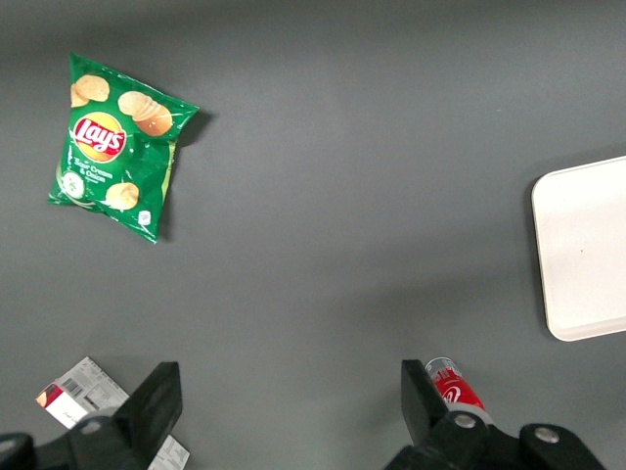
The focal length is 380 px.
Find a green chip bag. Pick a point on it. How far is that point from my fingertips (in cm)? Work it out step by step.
Where the fingertips would meet: pixel (287, 361), depth ≈ 16.3 cm
Green chip bag: pixel (113, 168), depth ≈ 48.6 cm
Ahead = object depth - fingertip depth = 48.6 - 16.3 = 32.3 cm
Right of the fingertips ≈ -24.8 cm
Down from the fingertips ≈ -14.4 cm
Distance = √(ahead² + right² + down²) = √(32.3² + (-24.8)² + (-14.4)²) = 43.2 cm
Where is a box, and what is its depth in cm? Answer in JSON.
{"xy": [83, 391], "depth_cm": 55.6}
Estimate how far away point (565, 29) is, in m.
0.520
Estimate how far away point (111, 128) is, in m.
0.474
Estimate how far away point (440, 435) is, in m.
0.097
